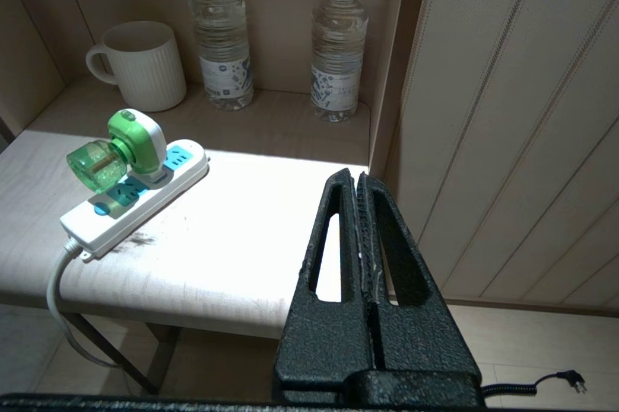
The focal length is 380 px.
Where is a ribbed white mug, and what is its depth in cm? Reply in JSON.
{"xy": [145, 66], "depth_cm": 53.9}
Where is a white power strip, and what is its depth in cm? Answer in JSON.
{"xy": [102, 220], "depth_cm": 42.1}
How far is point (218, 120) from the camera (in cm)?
59.5
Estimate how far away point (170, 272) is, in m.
0.415
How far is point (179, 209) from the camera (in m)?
0.470
